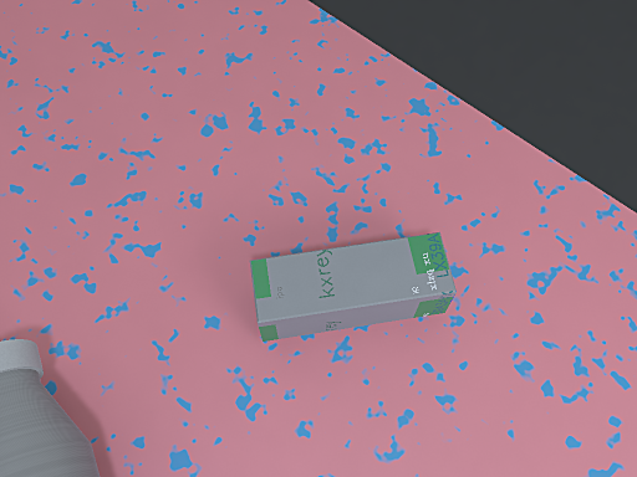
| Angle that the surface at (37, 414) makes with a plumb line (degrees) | 40 |
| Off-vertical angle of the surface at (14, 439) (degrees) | 62 |
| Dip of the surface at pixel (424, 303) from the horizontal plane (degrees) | 90 |
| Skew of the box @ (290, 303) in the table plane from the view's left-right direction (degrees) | 9 |
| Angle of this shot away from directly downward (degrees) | 25 |
